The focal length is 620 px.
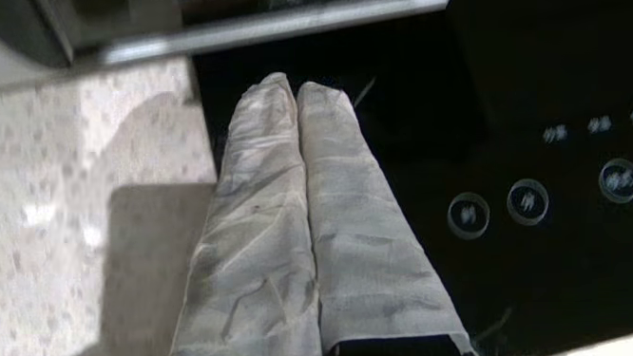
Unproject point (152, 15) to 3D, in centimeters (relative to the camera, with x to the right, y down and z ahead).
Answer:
(-3.8, -3.7, 13.7)

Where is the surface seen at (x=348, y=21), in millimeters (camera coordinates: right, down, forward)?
(8, -42, 166)

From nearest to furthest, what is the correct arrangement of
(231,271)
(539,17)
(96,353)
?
(231,271) → (96,353) → (539,17)

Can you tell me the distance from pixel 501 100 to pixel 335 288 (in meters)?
0.136

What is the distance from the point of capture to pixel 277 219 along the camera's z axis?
9.2 centimetres

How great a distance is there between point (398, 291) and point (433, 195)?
11.0 centimetres

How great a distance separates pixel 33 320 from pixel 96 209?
0.116ft

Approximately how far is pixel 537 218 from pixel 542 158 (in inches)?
0.75

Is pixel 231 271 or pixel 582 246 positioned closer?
pixel 231 271

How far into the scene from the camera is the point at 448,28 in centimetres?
20.4

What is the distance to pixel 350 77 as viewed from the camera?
193 millimetres

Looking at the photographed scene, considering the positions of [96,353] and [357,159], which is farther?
[96,353]

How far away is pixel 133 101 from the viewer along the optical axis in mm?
183

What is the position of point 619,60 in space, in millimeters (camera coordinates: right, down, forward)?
(98, -39, 214)

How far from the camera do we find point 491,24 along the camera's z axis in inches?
8.17

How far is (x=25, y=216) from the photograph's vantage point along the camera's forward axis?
6.73 inches

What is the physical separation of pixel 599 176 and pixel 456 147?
1.79 inches

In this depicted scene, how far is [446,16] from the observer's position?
0.204 m

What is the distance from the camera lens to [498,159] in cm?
19.7

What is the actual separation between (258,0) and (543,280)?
0.117m

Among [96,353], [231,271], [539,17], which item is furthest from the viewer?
[539,17]

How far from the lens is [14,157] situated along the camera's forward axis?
17.3 centimetres
